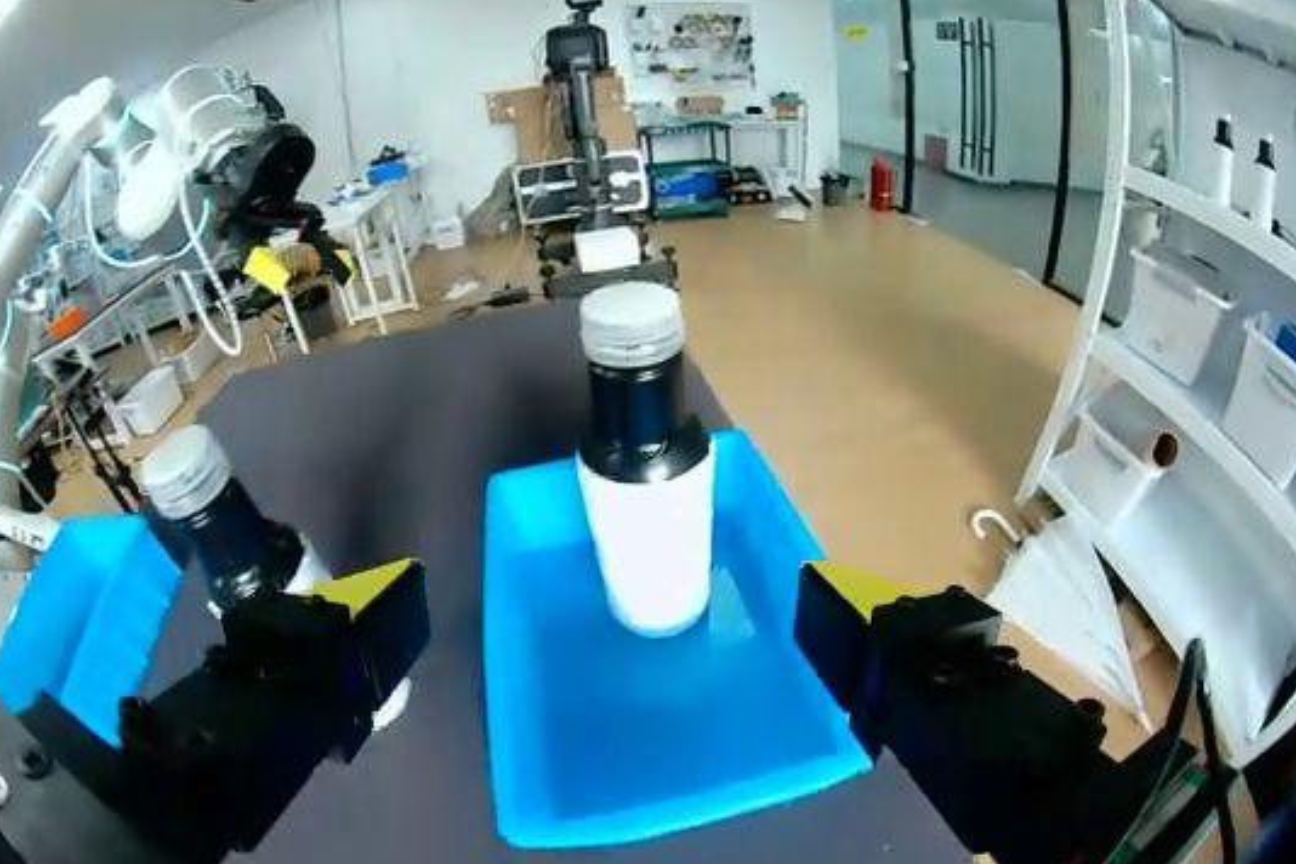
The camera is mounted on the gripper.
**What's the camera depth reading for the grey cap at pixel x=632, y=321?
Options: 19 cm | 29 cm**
19 cm

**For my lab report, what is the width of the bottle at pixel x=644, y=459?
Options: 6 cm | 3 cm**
6 cm

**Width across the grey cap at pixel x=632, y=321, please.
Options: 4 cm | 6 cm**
4 cm

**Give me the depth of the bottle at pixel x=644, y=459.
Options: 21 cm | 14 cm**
21 cm

